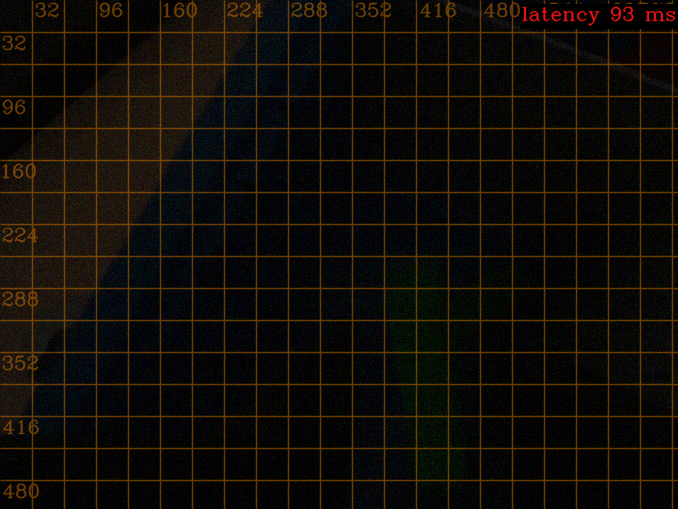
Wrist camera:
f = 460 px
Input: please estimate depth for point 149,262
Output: around 14.4 cm
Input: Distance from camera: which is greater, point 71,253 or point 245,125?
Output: point 71,253
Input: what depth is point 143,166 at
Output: around 40.1 cm
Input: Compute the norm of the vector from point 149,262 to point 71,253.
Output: around 28.7 cm
